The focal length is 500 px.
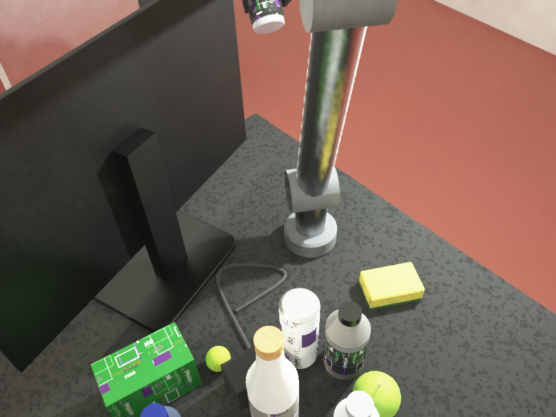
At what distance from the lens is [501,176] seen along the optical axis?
2.10 m

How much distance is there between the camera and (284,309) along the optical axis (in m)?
0.64

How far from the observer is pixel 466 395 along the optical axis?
69.6cm

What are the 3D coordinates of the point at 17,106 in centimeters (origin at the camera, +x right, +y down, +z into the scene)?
(-26.0, -10.2, 50.3)

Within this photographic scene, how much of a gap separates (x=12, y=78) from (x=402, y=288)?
64.54 inches

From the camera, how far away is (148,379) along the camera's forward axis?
25.40 inches

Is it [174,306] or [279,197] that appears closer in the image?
[174,306]

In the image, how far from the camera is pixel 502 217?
1.95m

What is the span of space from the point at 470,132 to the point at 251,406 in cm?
202.7

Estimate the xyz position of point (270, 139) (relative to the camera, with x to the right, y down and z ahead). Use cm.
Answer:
(-1.6, -15.0, 109.2)

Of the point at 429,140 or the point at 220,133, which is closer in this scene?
the point at 220,133

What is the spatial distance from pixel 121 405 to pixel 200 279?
0.24 meters

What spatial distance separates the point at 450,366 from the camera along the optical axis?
2.378ft

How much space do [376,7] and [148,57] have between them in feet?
1.05

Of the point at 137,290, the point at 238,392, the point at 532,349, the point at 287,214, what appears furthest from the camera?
the point at 287,214

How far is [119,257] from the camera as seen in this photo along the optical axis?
736 mm

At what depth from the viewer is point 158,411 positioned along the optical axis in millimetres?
576
